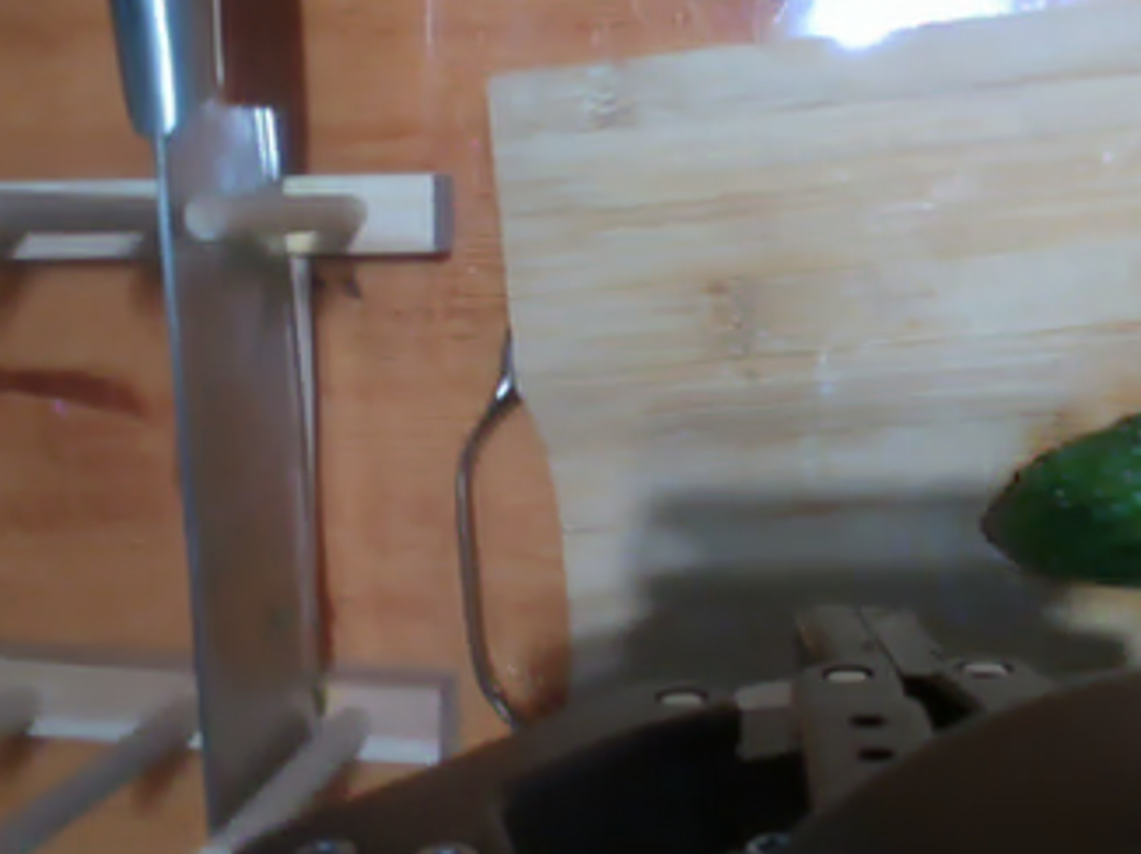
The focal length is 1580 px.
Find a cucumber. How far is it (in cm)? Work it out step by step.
Location: (1121, 516)
Endpoints: (1100, 433), (1138, 586)
Size in pixels = √((1138 − 1100)² + (586 − 433)²) = 158 px
True size ≈ 3.3 cm
Depth = focal length × true size ÷ size in pixels = 1580 × 3.3 ÷ 158 = 33.0 cm
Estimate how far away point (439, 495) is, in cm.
40.3
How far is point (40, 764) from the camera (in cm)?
41.9
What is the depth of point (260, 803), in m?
0.318
